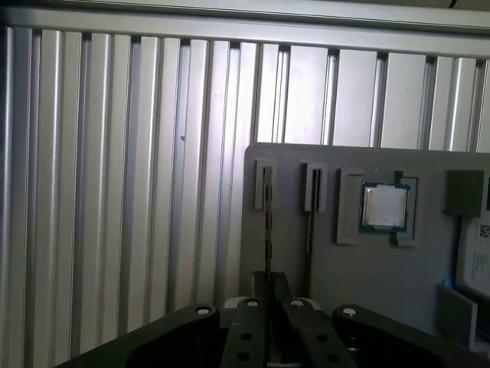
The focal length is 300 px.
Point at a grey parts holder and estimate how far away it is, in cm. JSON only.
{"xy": [388, 272], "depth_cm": 24.1}
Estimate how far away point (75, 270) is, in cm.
25.0
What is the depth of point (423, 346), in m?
0.081
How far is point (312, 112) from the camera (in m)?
0.241
